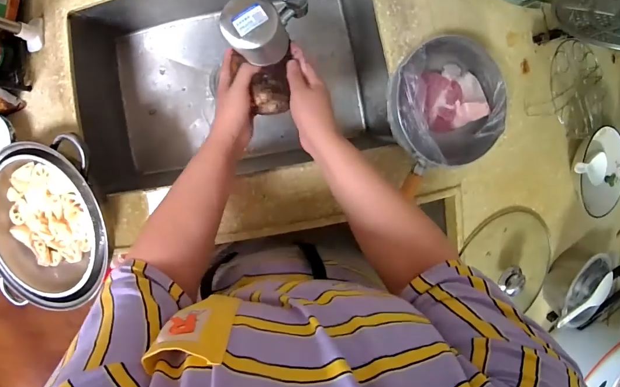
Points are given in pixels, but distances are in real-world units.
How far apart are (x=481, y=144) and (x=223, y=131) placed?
16.83 inches

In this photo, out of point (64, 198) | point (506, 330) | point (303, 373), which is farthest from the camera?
point (64, 198)

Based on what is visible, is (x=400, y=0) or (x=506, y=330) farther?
(x=400, y=0)

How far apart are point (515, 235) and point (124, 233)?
2.483 feet

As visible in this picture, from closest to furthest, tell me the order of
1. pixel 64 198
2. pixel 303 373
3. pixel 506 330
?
1. pixel 303 373
2. pixel 506 330
3. pixel 64 198

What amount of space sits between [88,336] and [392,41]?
59.3 cm

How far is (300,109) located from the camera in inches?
18.55

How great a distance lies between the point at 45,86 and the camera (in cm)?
50.9

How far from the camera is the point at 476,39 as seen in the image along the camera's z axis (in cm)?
58.5

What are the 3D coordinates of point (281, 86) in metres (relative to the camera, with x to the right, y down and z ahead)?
(-0.040, -0.152, 0.499)

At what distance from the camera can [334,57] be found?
801 millimetres

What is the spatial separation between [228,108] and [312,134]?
0.120 meters

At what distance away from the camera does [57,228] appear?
51.4 cm

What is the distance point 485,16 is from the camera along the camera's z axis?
1.903ft

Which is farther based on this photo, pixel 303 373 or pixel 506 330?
pixel 506 330

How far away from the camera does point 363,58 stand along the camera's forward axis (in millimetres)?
747

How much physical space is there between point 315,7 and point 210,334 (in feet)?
2.402

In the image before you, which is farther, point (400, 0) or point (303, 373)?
point (400, 0)

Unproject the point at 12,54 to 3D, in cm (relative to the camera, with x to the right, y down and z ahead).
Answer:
(-55.2, -23.6, 46.6)

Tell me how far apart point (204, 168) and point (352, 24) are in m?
0.520

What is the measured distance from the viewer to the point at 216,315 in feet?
0.920

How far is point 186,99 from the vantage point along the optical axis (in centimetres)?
77.4

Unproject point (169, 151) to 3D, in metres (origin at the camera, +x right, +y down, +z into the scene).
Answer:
(-0.335, -0.094, 0.813)
